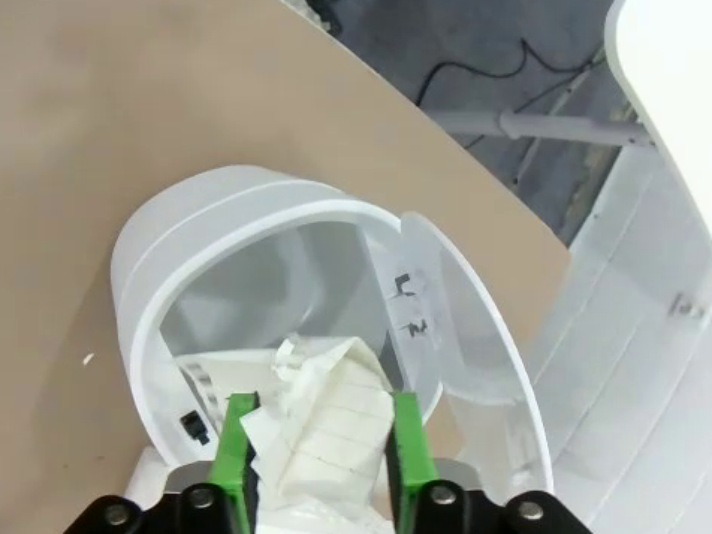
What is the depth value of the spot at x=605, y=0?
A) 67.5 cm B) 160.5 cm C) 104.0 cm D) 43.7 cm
B) 160.5 cm
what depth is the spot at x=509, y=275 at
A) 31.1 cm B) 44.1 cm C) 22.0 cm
B) 44.1 cm
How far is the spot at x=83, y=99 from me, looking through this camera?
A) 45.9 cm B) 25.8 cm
B) 25.8 cm
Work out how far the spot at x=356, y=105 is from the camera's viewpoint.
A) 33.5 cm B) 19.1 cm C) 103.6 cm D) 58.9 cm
A) 33.5 cm
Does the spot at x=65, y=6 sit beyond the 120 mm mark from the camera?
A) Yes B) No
A) Yes
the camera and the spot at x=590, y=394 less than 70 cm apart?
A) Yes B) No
B) No
